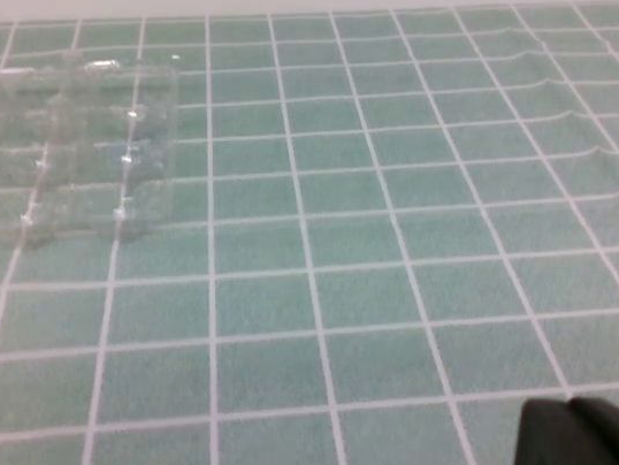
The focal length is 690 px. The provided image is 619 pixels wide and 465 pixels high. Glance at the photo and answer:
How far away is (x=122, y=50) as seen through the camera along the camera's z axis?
46.9cm

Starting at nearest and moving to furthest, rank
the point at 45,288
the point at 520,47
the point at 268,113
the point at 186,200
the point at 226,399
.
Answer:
1. the point at 226,399
2. the point at 45,288
3. the point at 186,200
4. the point at 268,113
5. the point at 520,47

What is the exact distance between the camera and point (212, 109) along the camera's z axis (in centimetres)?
42.2

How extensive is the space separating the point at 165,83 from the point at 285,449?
0.27m

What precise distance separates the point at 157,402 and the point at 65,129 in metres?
0.20

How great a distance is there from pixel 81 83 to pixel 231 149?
0.12 metres

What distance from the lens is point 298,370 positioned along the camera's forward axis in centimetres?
28.3

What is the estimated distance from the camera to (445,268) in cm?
32.9

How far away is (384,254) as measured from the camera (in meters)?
0.34

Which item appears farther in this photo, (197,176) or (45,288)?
(197,176)

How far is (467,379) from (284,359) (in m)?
0.07

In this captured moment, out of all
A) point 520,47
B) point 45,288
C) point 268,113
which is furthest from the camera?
point 520,47

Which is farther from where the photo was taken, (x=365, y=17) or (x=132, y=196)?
(x=365, y=17)

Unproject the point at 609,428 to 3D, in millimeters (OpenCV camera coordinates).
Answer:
(44, 29, 103)

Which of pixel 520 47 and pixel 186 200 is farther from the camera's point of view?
pixel 520 47

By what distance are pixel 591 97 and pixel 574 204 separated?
0.358 feet

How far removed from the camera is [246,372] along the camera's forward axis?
0.28 metres

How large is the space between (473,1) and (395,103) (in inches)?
5.96

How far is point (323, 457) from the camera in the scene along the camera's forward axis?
254 mm

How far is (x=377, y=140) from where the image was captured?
40.3 cm

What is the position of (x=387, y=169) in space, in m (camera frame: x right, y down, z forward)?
(0.043, -0.035, 0.385)

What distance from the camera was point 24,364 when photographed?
0.28 meters

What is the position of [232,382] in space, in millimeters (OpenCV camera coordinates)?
(-31, 61, 277)
